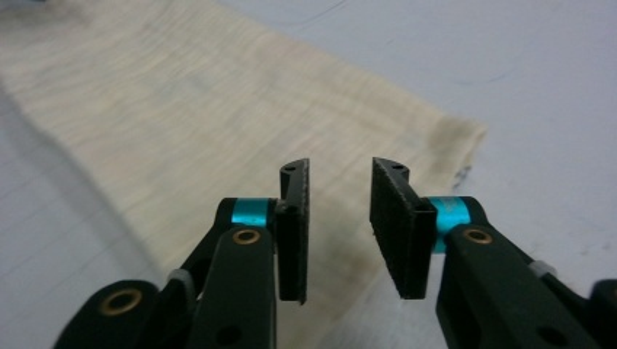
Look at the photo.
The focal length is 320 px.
What's the range from the camera to point [331, 85]? -> about 17.7 centimetres
Does point [444, 246] fall at a range of less than 3.1 centimetres from the camera? Answer yes or no. -> no
What distance separates point [402, 121] from the camera? -> about 16.2 centimetres
Are the camera and point [152, 293] separated by more than 2 centimetres? Answer yes or no. -> yes
ok so point [418, 326] and point [524, 101], which one is further away from the camera in this shot -> point [524, 101]
Let me check the distance from point [144, 144] to point [418, 326]. -> about 15.0 centimetres
Work out how far point [144, 144] is from the camera's viewpoint. -> about 16.1 centimetres
